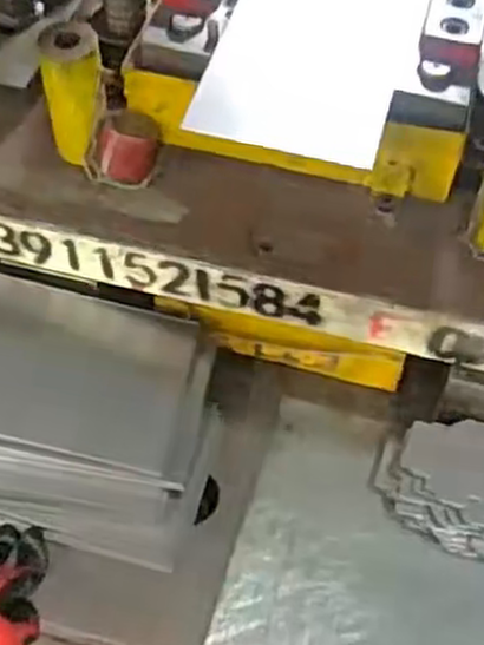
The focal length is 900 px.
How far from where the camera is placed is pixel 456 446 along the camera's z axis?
61.6 centimetres

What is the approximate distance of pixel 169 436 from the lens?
61.1 cm

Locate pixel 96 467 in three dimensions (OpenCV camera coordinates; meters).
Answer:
(-0.098, 0.097, 0.614)

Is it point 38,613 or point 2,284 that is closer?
point 38,613

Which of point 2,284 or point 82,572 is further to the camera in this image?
point 2,284

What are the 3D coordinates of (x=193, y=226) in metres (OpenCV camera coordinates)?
(-0.034, -0.067, 0.625)

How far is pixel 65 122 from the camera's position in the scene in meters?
0.615

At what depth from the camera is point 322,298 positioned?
0.598m

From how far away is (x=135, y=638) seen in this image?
601 mm

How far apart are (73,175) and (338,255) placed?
0.645 ft

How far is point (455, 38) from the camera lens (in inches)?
23.57

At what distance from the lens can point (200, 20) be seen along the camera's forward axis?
604mm

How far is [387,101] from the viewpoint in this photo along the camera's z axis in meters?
0.568

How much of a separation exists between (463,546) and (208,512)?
0.175 metres

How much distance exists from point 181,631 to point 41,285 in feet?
0.880

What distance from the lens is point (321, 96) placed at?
0.574 meters

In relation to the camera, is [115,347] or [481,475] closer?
[481,475]

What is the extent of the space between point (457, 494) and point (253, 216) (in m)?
0.232

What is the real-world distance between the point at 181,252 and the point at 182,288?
0.029 meters

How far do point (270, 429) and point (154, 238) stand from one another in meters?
0.172

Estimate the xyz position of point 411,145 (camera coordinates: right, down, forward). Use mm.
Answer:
(115, -121, 608)
